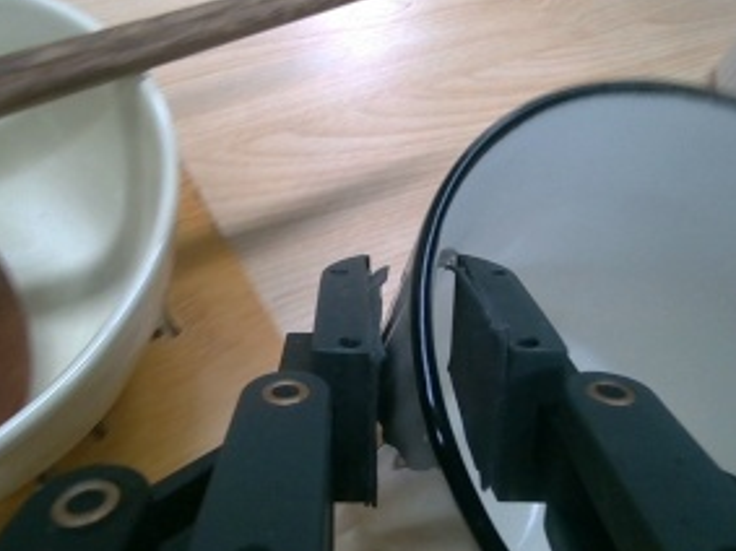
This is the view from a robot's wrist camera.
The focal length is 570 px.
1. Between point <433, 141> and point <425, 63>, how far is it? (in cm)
Approx. 4 cm.
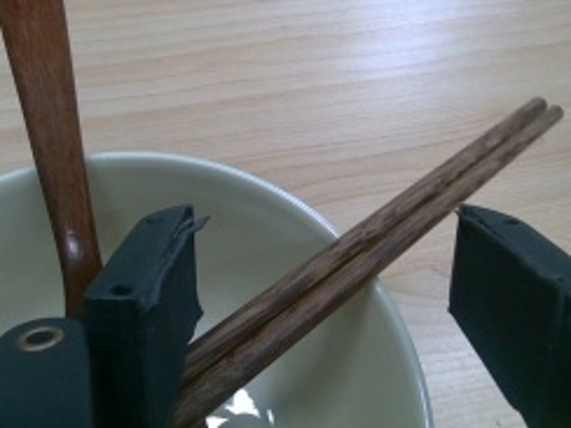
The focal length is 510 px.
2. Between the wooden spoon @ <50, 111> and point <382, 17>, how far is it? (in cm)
Approx. 22 cm.
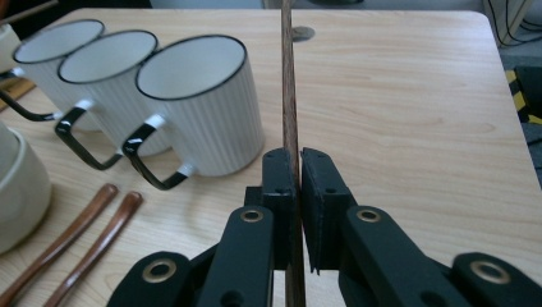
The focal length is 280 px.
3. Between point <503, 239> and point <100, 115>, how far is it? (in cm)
Approx. 32 cm.
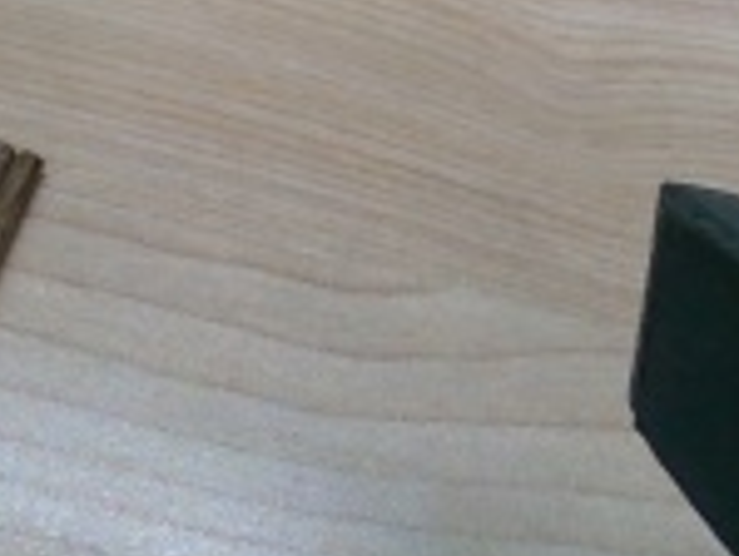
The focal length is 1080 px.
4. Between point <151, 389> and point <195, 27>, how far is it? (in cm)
Approx. 6 cm.
